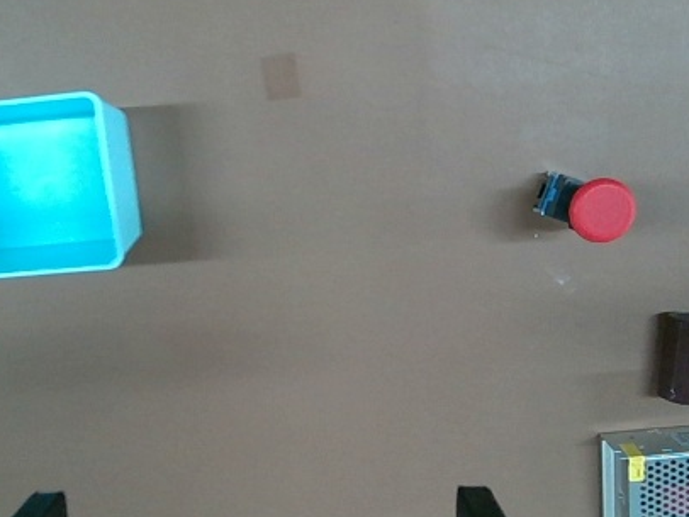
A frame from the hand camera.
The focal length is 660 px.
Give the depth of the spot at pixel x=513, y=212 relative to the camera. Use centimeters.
Maybe 47 cm.

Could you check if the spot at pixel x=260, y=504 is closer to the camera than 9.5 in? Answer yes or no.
No

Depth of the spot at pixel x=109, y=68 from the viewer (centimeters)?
About 44 cm.

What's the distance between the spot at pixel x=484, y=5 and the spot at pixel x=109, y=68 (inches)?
Around 10 in.

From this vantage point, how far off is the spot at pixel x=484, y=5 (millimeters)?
Around 440 mm.

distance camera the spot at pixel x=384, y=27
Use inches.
Looks like 17 in.

